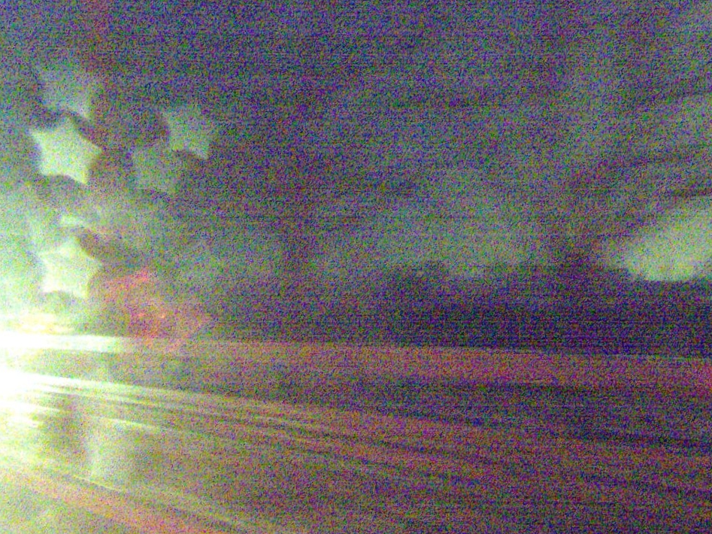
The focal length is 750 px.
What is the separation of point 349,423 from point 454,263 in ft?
40.5

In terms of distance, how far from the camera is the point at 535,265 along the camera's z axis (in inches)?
409

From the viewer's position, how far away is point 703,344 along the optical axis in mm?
3498

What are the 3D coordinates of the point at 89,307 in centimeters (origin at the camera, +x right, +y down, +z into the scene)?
(-353, 53, 1027)

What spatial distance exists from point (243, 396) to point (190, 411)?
7.19 feet

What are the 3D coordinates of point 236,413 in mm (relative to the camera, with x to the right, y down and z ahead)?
(-4109, 4959, 26322)

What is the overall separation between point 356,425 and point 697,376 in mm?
21152

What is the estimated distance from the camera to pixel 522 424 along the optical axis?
25.6m

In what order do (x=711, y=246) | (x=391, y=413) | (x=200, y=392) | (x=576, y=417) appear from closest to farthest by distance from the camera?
(x=576, y=417) < (x=711, y=246) < (x=391, y=413) < (x=200, y=392)

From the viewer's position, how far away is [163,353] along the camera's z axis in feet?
22.7

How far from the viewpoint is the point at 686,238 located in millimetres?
9747

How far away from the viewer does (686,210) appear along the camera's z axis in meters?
9.75

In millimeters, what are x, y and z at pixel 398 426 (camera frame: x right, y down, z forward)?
(1268, 4479, 21538)

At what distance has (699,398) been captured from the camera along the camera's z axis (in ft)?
11.3

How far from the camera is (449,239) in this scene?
44.5ft

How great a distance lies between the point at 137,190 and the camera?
1364 centimetres

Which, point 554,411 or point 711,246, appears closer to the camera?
point 554,411

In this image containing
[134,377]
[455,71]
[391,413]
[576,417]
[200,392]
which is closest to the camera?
[455,71]

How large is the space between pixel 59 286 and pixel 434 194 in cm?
636

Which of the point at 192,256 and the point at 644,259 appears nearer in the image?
the point at 644,259

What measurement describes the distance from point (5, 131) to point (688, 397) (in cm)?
2240

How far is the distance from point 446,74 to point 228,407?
2731 cm

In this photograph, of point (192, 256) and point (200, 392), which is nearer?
point (192, 256)
